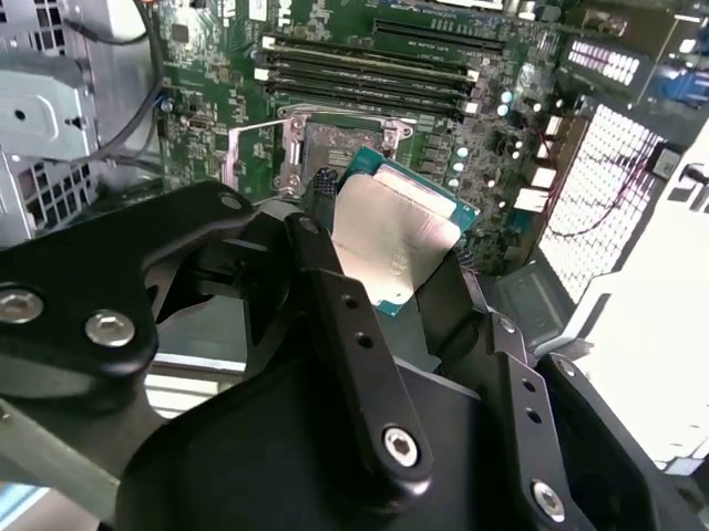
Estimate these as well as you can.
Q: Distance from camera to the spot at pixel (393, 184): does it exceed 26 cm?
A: no
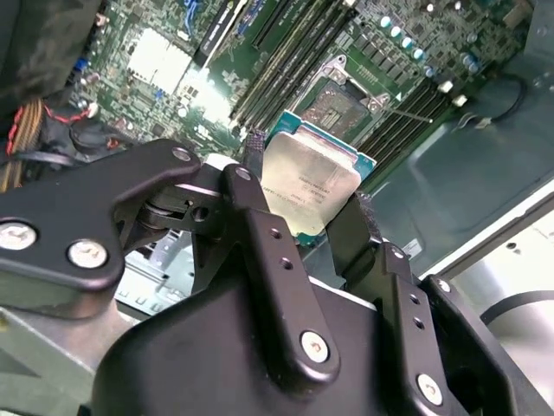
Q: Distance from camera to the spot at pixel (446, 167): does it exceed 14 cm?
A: yes
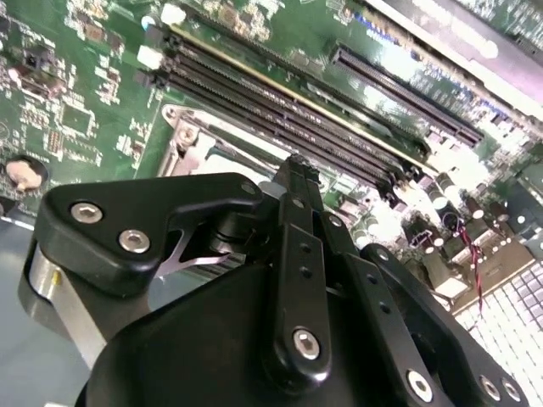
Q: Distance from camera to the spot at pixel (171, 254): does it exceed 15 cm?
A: no
